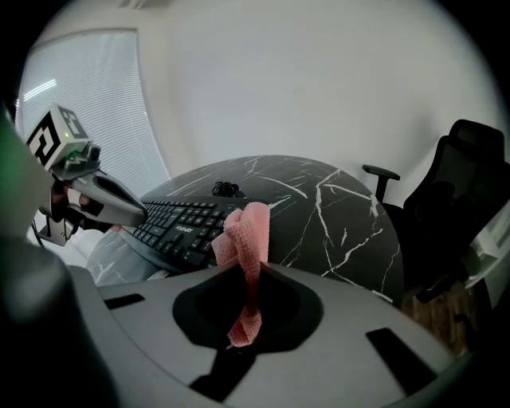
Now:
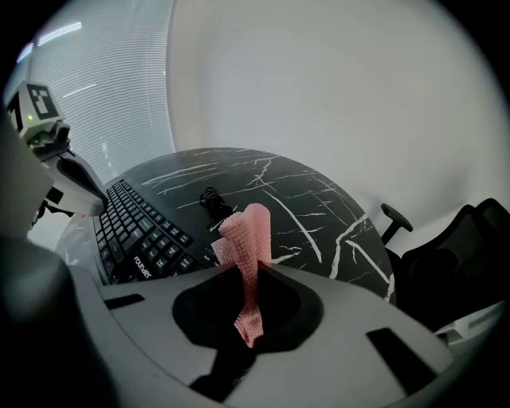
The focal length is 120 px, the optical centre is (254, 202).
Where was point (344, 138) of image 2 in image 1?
[312, 125]
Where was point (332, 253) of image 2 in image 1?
[314, 192]
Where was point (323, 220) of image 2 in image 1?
[304, 179]
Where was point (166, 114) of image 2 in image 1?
[157, 149]
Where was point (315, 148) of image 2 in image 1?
[292, 141]
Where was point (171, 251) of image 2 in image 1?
[204, 212]
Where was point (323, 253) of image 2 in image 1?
[307, 193]
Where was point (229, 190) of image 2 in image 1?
[231, 182]
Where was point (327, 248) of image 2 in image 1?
[310, 190]
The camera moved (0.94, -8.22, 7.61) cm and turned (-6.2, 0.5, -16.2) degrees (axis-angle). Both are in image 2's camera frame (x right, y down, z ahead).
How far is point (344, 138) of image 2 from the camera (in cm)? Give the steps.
In image 1: (312, 125)
Lens distortion: too large to triangulate
Depth: about 46.0 cm
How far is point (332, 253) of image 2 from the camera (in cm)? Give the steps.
In image 1: (314, 192)
Lens distortion: too large to triangulate
Depth: about 14.7 cm
